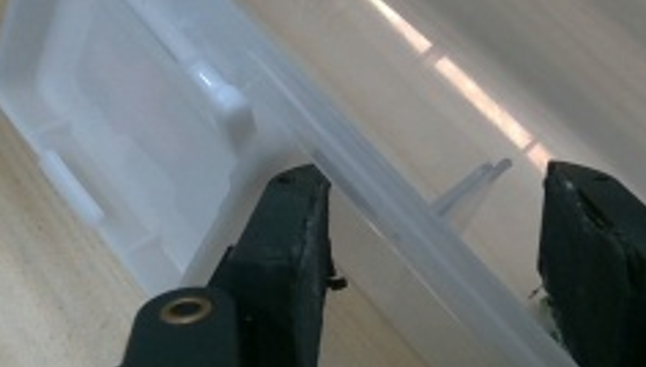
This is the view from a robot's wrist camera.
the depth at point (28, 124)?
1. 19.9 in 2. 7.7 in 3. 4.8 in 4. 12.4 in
2
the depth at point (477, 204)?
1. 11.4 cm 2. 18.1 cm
2
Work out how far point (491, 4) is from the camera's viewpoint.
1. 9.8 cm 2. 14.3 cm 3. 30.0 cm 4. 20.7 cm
4
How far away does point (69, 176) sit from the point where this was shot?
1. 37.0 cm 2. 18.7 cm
2
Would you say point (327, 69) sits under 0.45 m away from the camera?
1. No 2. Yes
2
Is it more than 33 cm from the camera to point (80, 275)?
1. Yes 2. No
2
